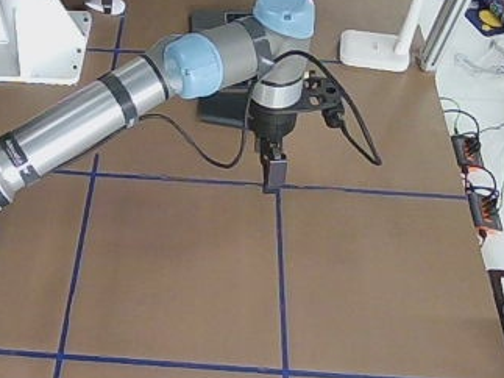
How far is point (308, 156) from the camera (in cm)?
128.6
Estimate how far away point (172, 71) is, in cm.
72.7
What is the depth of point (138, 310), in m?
1.076
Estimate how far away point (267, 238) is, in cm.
116.2
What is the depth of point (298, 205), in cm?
120.7
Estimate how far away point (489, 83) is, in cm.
156.6
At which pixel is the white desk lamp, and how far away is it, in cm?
(354, 47), 145.8 cm
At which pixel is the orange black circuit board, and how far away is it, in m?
(467, 147), 1.380 m
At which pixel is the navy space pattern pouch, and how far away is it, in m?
(496, 3), 1.723 m
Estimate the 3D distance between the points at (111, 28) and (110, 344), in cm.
86.8
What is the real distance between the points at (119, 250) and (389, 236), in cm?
54.7
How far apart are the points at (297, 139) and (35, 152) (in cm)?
71.8
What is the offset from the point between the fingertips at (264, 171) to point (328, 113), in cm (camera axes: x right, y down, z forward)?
6.9, -7.7, -13.7
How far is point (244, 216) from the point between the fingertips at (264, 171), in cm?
24.3
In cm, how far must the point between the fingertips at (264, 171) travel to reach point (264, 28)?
30.5
